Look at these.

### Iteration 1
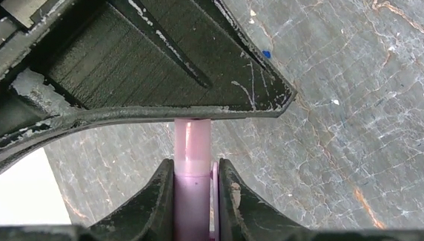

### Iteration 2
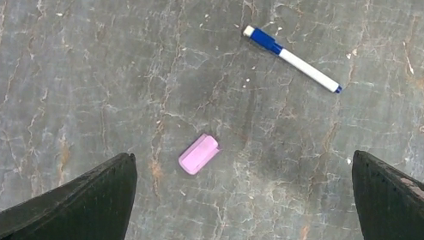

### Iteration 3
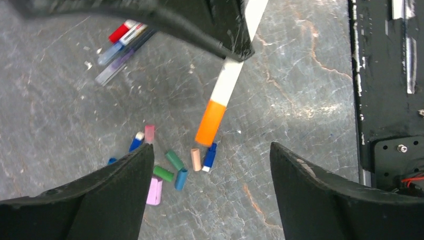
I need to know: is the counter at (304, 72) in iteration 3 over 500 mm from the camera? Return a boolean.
False
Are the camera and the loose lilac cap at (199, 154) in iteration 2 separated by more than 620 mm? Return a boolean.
False
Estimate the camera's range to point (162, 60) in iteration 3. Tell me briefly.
Close to 308 mm.
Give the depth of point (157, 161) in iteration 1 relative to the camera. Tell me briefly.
426 mm from the camera.
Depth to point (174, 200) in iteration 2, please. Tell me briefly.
398 mm.
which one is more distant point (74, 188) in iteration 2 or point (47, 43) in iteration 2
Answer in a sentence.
I'd go with point (47, 43) in iteration 2.
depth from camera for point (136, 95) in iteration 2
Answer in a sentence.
I'd say 394 mm.
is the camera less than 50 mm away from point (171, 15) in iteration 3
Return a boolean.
False
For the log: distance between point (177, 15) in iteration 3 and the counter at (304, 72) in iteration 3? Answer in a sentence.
I'd say 241 mm.
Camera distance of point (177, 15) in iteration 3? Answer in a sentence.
That's 105 mm.
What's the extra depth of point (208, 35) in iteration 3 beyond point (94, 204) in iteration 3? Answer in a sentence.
Point (208, 35) in iteration 3 sits 51 mm further back.
